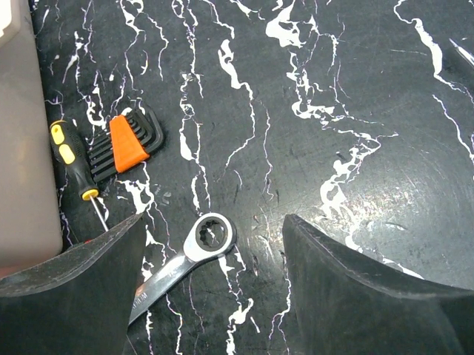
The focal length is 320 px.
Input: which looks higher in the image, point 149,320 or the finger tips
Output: the finger tips
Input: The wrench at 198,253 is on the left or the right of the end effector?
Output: left
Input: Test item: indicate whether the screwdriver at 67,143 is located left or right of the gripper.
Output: left
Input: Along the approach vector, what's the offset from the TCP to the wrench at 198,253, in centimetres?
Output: 3.1
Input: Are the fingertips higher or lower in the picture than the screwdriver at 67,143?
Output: lower
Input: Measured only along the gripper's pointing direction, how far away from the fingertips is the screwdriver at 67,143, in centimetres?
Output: 13.5
